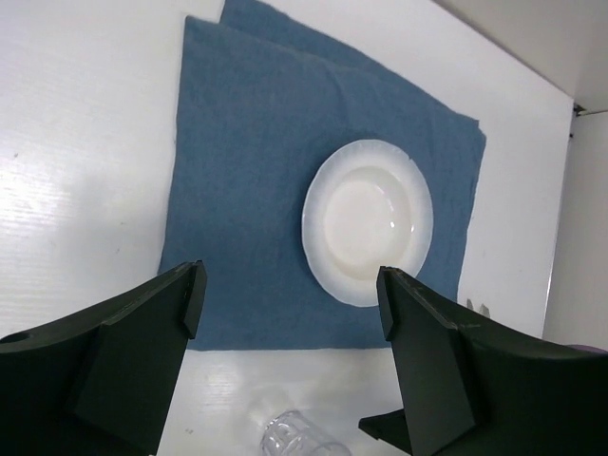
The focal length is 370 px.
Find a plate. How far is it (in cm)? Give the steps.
Pixel: (368, 206)
Edge pixels: (367, 140), (367, 306)
Apparent size = 306 - 140 = 166 px
True size ≈ 20.6 cm
Depth = focal length * true size / apparent size = 370 * 20.6 / 166 = 45.9 cm
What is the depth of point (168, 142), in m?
0.376
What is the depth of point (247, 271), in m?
0.420
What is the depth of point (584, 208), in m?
0.803
